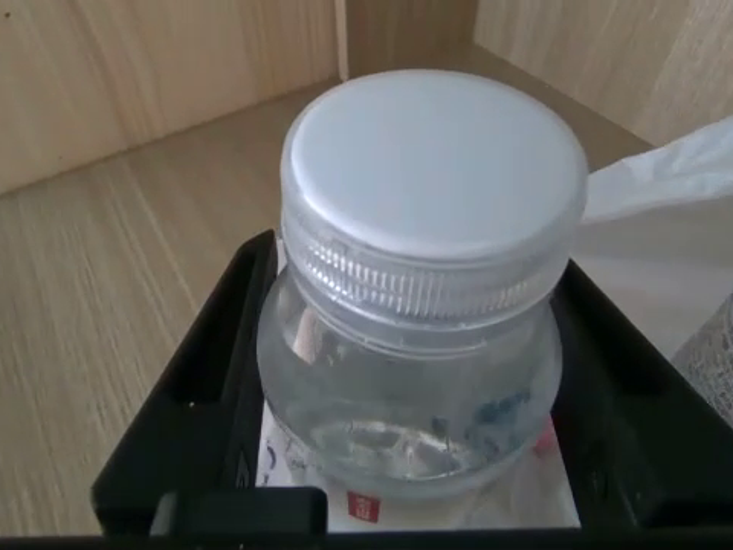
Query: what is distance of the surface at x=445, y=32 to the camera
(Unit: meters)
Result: 0.453 meters
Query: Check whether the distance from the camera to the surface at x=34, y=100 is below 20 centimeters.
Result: no
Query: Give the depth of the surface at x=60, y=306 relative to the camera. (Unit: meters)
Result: 0.276 meters
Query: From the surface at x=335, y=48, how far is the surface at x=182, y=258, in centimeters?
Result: 22.6 centimeters
